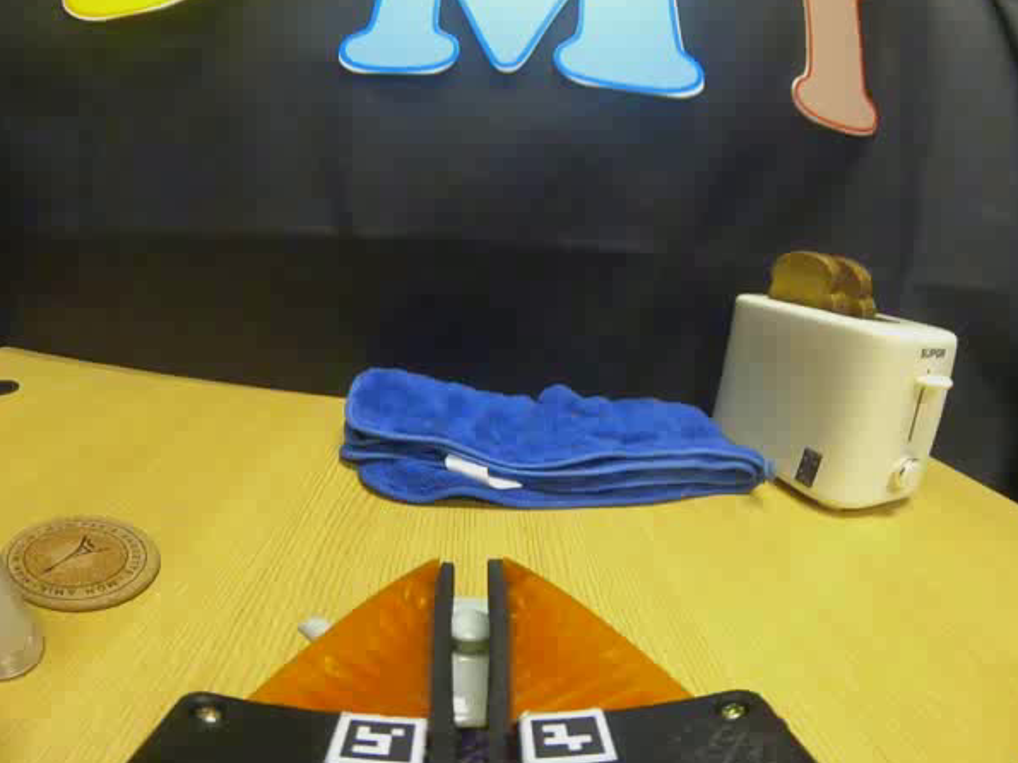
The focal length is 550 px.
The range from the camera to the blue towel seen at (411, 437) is 40.6 cm.
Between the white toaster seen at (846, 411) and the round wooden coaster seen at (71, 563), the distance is 50.7 cm.
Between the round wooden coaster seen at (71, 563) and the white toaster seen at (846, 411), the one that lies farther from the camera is the white toaster.
